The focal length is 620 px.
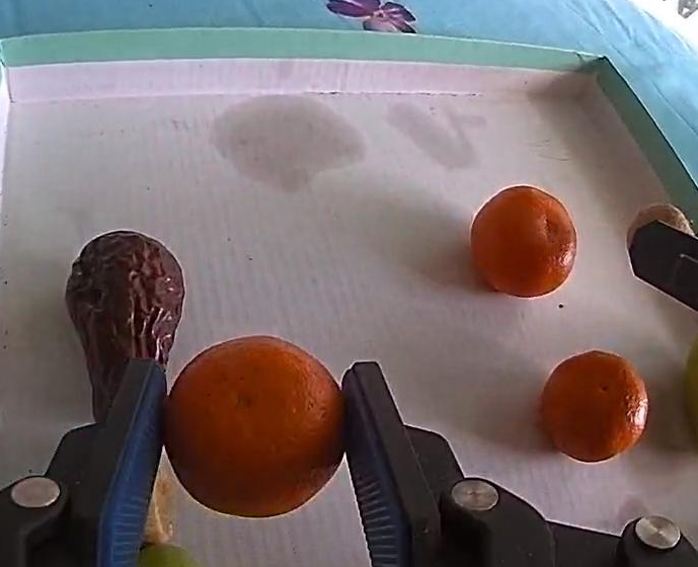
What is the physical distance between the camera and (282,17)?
0.283 meters

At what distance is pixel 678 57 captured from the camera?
38.4 cm

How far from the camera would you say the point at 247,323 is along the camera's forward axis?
191 mm

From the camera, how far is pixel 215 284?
0.195m

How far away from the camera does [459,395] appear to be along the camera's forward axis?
0.200 metres

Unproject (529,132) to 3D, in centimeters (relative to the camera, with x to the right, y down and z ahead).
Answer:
(8.8, -7.0, 28.4)

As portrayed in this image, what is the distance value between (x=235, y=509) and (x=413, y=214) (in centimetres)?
15.1

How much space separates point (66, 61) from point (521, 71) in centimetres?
20.9

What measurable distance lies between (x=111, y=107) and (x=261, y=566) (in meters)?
0.173

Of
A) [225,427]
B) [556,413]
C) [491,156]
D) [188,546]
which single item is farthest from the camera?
[491,156]

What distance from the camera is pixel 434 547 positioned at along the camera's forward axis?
76mm

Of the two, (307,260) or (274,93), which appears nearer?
(307,260)

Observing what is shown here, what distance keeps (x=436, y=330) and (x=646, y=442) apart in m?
0.095

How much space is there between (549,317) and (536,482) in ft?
0.212

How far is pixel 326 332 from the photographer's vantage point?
0.648 ft

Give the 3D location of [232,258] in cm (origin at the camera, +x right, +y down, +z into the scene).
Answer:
(-3.8, -0.8, 20.2)

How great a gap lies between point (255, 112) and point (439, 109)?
0.086 metres

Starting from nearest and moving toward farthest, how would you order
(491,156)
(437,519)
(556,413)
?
(437,519), (556,413), (491,156)

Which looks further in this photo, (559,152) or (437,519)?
(559,152)

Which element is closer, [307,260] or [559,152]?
[307,260]

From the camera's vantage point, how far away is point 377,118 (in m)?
0.258

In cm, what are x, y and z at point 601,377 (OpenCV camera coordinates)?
(8.0, 3.1, 18.4)

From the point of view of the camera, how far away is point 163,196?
0.679ft
